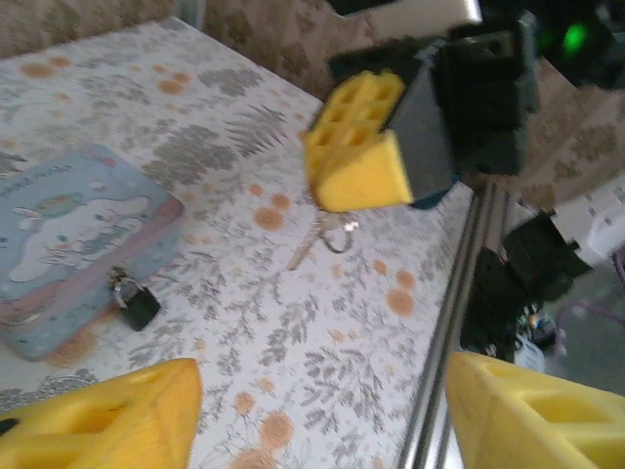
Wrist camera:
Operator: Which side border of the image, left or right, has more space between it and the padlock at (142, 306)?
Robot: right
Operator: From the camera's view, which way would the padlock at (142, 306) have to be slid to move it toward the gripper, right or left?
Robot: right
